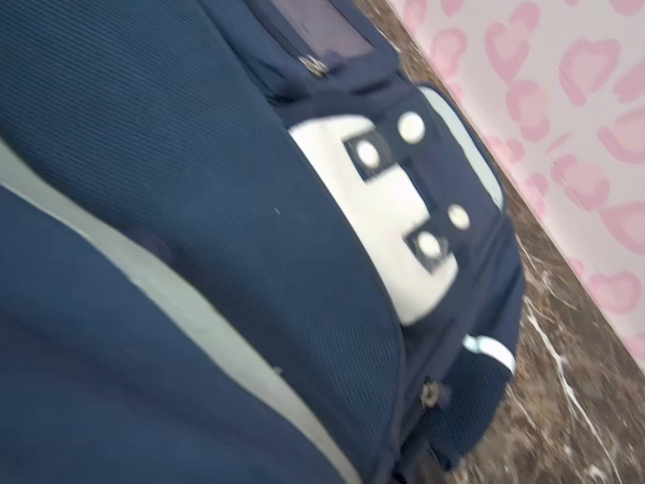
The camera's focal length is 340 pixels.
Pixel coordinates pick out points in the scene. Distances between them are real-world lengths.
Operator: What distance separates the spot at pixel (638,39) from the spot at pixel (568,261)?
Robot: Approximately 24.3 centimeters.
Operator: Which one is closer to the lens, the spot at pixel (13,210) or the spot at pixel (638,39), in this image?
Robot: The spot at pixel (13,210).
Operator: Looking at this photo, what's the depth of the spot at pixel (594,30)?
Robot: Approximately 34.8 centimeters.
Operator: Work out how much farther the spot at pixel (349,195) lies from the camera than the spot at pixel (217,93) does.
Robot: Approximately 3.3 centimeters.
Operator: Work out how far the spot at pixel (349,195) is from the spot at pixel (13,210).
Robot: Approximately 12.5 centimeters.
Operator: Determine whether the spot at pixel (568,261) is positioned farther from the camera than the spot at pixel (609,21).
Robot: Yes.
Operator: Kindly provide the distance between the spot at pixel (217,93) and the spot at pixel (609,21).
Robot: Approximately 42.5 centimeters.
